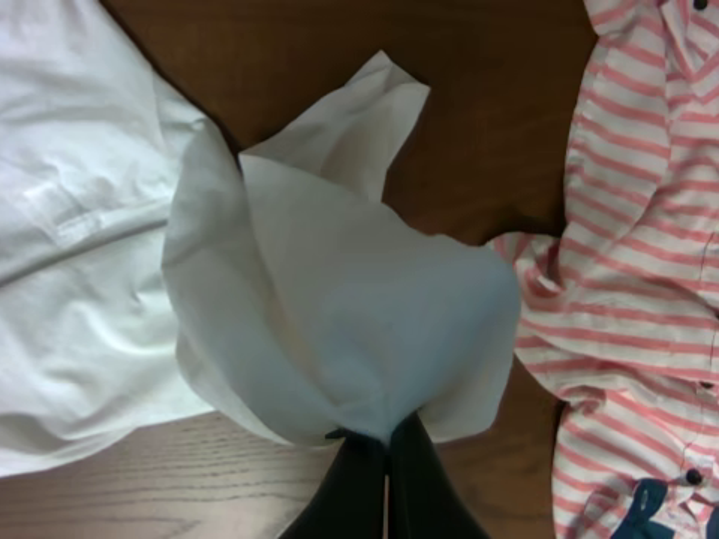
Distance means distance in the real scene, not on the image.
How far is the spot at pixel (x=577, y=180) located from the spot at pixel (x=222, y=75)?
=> 11.2 in
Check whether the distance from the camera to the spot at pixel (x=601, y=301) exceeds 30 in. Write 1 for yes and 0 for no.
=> 0
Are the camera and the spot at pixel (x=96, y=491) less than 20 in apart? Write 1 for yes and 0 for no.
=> 1
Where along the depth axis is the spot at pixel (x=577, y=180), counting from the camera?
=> 14.9 in
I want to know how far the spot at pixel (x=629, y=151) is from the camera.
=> 14.7 in
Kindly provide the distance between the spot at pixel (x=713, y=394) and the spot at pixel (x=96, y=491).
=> 19.9 in
